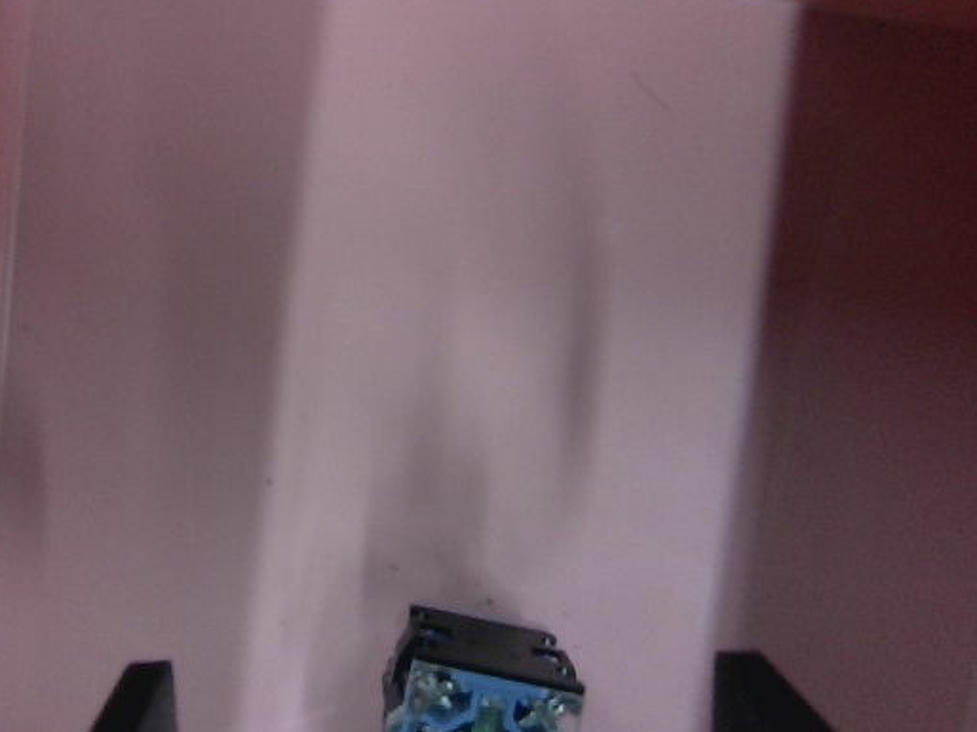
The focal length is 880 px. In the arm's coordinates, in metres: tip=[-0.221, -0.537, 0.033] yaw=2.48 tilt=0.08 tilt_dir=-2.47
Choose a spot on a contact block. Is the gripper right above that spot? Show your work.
Contact block: pixel (483, 727)
Spot straight below the gripper: (437, 669)
Gap right in the picture ≈ 0.009 m
Gap up in the picture ≈ -0.011 m
Picture right, in the arm's axes = (cos(yaw), sin(yaw)) = (cos(2.48), sin(2.48)) = (-0.789, 0.614)
Picture up, in the arm's axes = (-sin(yaw), cos(yaw)) = (-0.614, -0.789)
Move = gap right × picture right + gap up × picture up = 0.009 × (-0.789, 0.614) + (-0.011) × (-0.614, -0.789) = (0.000, 0.014) m
New position = tip + move = (-0.221, -0.537) + (0.000, 0.014) = (-0.221, -0.523) m
Length of the move = √(0.000² + 0.014²) = 0.014 m
Lined up (within 0.02 m)? 0.014 < 0.02, so yes
